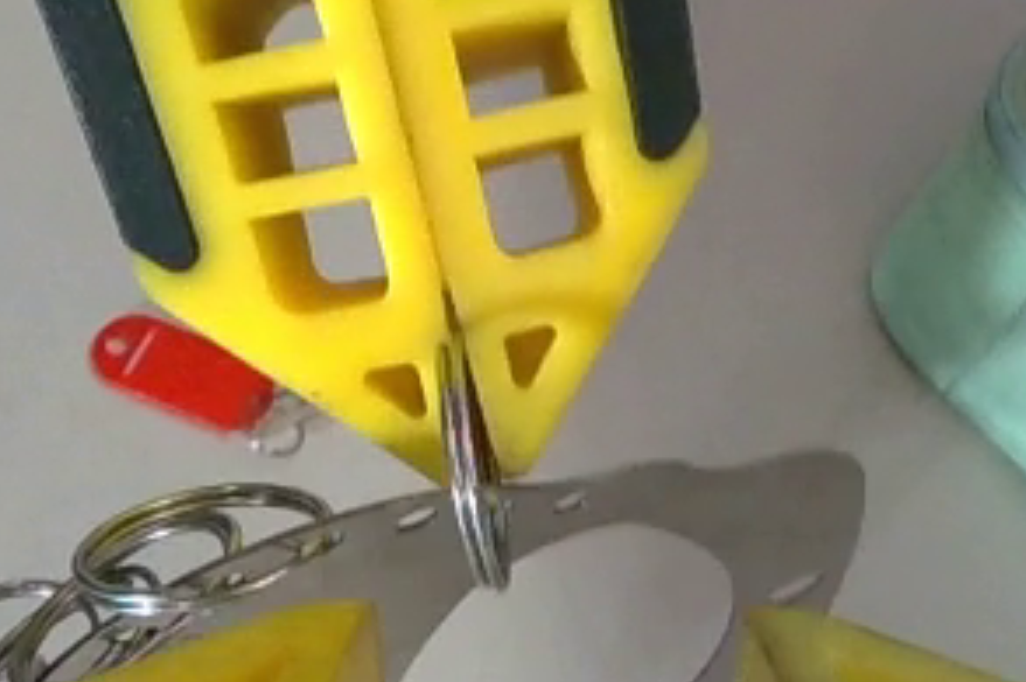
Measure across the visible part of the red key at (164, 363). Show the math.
True span ≈ 4.8 cm
Edge pixels: (101, 334), (269, 412)
Apparent span = √((269 - 101)² + (412 - 334)²) = 185 px
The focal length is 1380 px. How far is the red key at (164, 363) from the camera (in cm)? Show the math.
Distance from the camera = focal length · true span / apparent span = 1380 · 4.8 / 185 = 35.8 cm
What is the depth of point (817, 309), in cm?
42.3
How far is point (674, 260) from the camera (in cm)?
42.1
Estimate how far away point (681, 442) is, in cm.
38.2
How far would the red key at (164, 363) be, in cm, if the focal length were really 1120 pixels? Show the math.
Distance from the camera = focal length · true span / apparent span = 1120 · 4.8 / 185 = 29.1 cm
